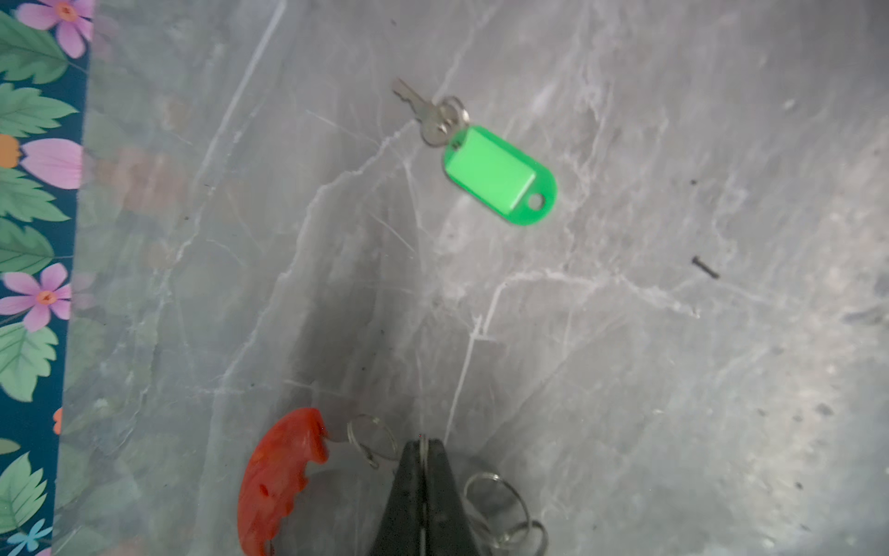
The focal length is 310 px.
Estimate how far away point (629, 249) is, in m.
0.104
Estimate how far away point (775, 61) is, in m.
0.089
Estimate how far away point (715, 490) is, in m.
0.096
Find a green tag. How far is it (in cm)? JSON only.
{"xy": [507, 180], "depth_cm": 11.9}
